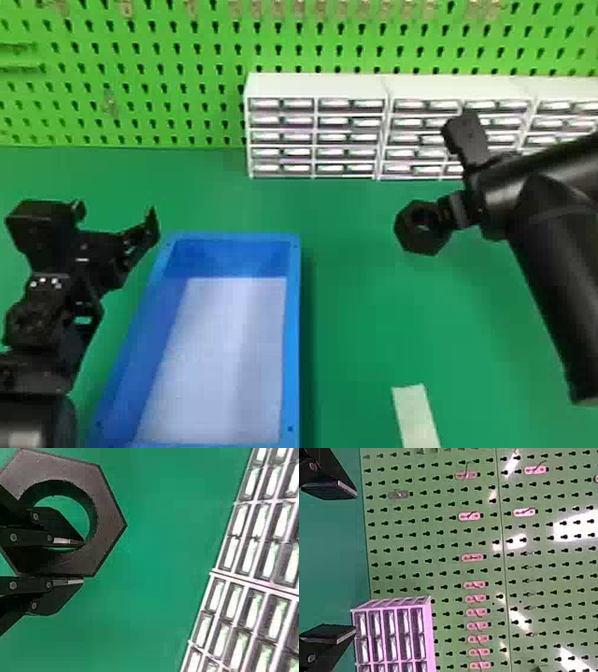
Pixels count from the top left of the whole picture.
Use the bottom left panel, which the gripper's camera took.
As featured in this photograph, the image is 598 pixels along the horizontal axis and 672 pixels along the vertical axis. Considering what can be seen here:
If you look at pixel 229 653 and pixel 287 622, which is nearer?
pixel 287 622

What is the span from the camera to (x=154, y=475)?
0.339m

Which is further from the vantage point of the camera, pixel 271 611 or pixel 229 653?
pixel 229 653

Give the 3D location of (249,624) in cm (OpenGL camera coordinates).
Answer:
(17.8, -11.7, -34.7)

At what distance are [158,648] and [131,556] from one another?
7.96 inches

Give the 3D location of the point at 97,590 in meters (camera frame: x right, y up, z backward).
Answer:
(-0.082, -0.049, -0.329)

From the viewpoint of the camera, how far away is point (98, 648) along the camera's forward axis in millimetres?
348

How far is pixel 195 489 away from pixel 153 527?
0.119 meters

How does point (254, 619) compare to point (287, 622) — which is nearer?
point (287, 622)

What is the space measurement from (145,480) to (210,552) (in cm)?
21.1

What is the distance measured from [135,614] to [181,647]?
156mm

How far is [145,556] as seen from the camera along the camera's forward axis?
359 millimetres

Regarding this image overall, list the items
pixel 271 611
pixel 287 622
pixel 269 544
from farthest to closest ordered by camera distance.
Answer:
pixel 269 544
pixel 271 611
pixel 287 622

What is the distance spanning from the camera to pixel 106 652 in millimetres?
356

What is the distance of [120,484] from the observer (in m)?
0.314

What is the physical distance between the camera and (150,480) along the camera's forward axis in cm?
33.7

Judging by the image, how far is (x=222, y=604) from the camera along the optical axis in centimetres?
40.1

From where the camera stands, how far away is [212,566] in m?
0.448

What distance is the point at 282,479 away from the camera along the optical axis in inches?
14.53

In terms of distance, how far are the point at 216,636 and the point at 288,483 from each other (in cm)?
32.8

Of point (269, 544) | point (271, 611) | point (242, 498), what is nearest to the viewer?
point (271, 611)

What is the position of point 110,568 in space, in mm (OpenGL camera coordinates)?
(-62, -14, -332)

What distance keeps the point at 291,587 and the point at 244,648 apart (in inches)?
5.23
